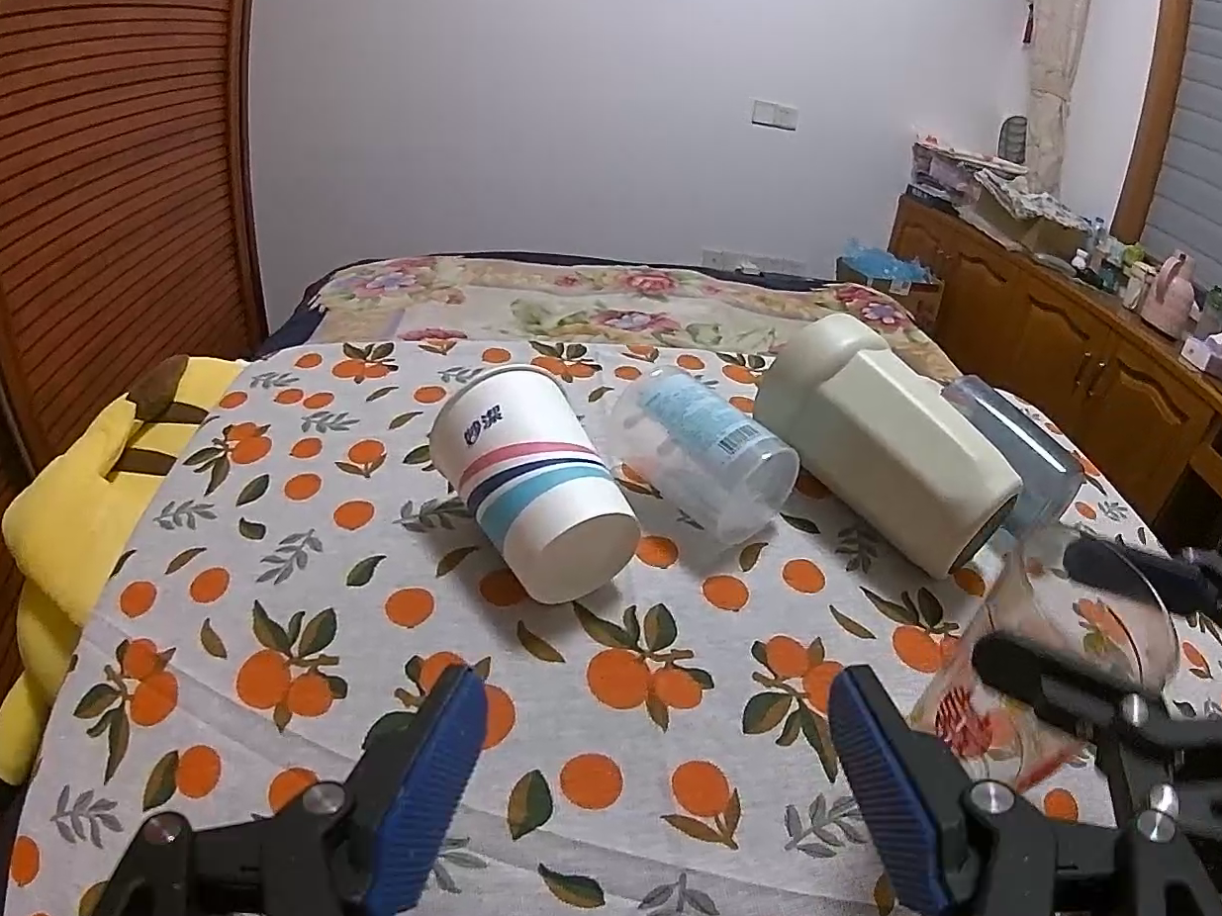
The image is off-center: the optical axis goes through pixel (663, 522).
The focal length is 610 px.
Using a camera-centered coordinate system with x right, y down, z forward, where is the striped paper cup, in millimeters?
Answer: (-59, -29, 231)
